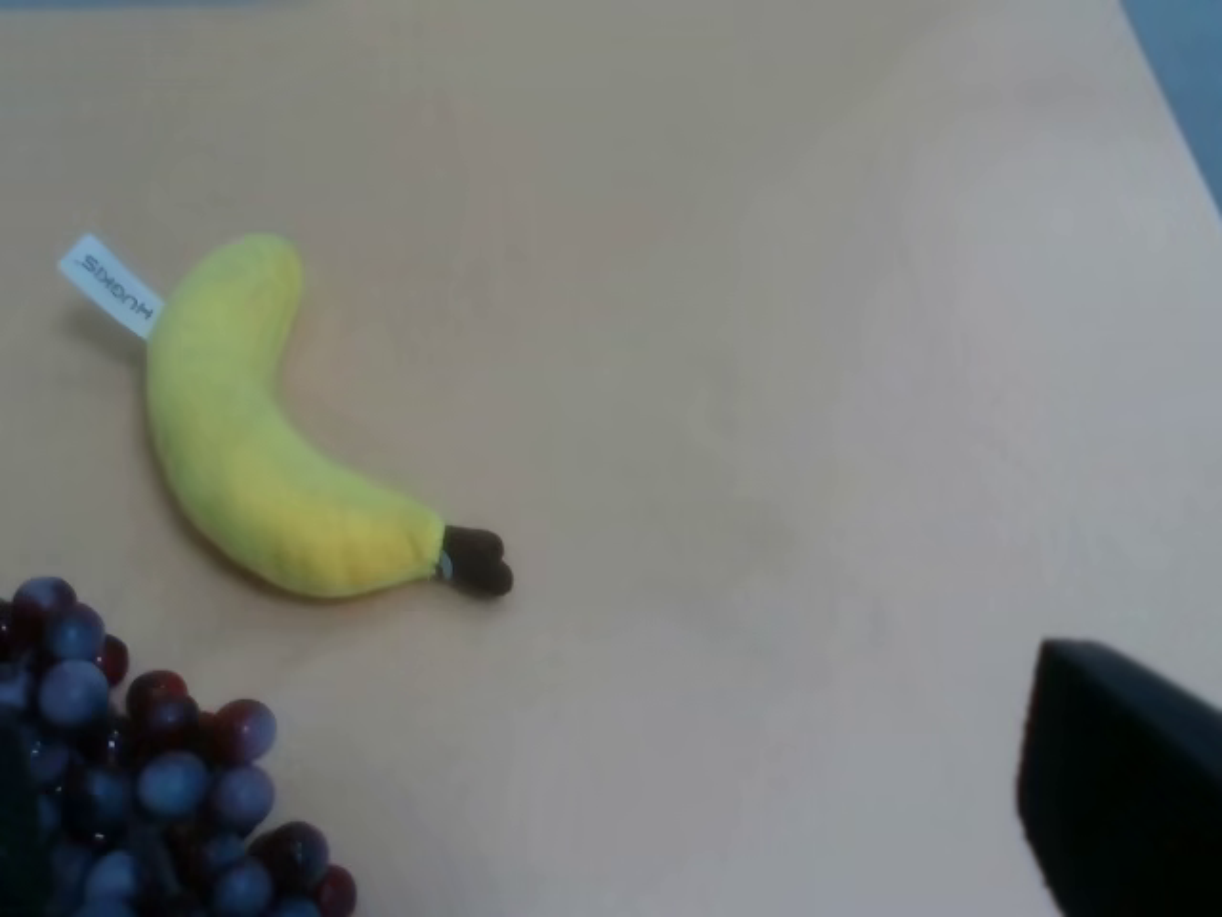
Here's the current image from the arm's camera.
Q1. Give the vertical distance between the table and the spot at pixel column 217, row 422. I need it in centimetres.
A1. 4.6 cm

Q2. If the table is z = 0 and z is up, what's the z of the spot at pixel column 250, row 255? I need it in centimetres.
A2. 3.2 cm

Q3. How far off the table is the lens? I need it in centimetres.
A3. 36.7 cm

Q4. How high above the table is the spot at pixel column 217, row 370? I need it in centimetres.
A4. 4.3 cm

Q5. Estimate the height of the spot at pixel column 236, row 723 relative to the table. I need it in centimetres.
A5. 4.6 cm

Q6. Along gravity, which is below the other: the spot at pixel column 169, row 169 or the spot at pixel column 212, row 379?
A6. The spot at pixel column 169, row 169

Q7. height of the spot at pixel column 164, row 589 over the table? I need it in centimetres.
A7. 0.0 cm

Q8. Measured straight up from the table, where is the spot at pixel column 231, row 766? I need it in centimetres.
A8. 4.3 cm

